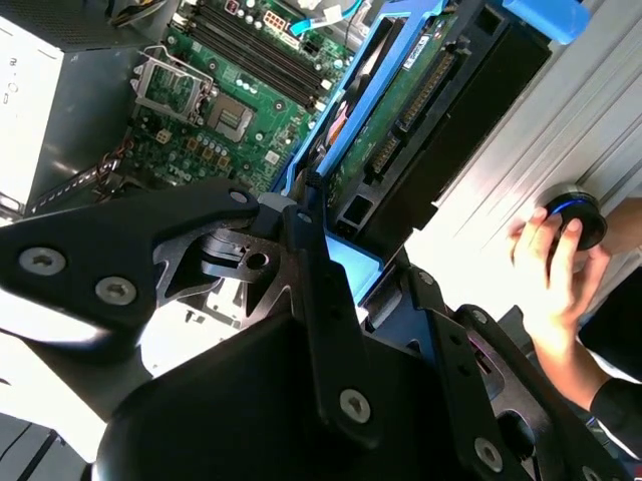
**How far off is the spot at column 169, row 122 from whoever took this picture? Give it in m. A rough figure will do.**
0.41 m

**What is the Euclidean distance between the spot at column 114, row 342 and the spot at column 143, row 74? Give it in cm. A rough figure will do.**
38 cm

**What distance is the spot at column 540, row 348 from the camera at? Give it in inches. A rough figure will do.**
22 in

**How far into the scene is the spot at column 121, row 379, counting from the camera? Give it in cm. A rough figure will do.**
7 cm

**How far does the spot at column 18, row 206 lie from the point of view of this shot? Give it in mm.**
311 mm

